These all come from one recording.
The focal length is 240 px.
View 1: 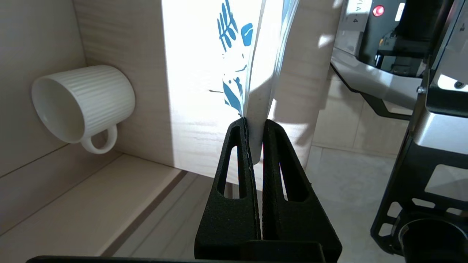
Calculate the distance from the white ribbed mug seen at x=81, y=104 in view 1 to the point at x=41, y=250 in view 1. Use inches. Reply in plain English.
The white ribbed mug seen at x=81, y=104 in view 1 and the point at x=41, y=250 in view 1 are 7.1 inches apart.
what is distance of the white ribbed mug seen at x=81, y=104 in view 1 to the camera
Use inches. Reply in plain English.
The white ribbed mug seen at x=81, y=104 in view 1 sits 11.1 inches from the camera.
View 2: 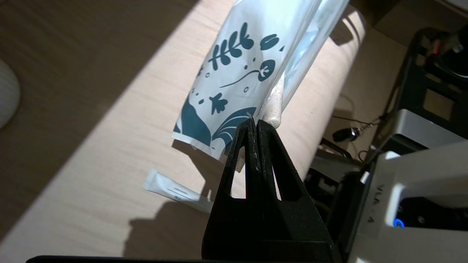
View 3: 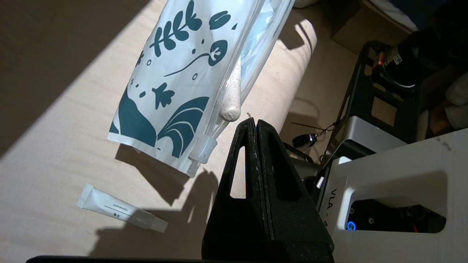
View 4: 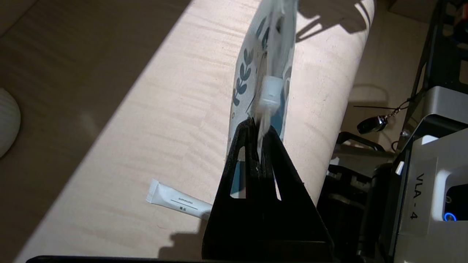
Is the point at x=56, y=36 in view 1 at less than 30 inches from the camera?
yes
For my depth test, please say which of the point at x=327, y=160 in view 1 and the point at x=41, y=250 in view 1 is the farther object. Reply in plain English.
Between the point at x=41, y=250 in view 1 and the point at x=327, y=160 in view 1, the one that lies farther from the camera is the point at x=327, y=160 in view 1.
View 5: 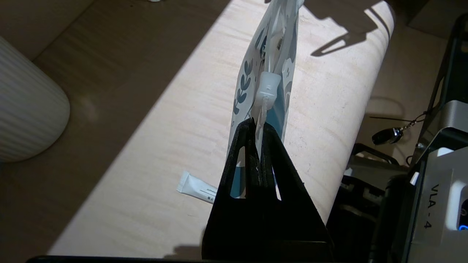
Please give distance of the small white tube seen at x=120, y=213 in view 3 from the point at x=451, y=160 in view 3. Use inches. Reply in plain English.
The distance of the small white tube seen at x=120, y=213 in view 3 from the point at x=451, y=160 in view 3 is about 11.8 inches.
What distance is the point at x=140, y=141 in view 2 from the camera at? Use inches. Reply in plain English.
The point at x=140, y=141 in view 2 has a depth from the camera of 8.7 inches.
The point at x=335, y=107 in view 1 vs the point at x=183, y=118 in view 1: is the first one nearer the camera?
no
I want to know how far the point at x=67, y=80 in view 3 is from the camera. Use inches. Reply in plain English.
Seen from the camera, the point at x=67, y=80 in view 3 lies at a depth of 8.5 inches.
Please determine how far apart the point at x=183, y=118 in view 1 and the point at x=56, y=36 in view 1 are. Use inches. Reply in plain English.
Going straight from the point at x=183, y=118 in view 1 to the point at x=56, y=36 in view 1 covers 7.9 inches.
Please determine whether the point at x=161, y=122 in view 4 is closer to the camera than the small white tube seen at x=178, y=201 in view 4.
no
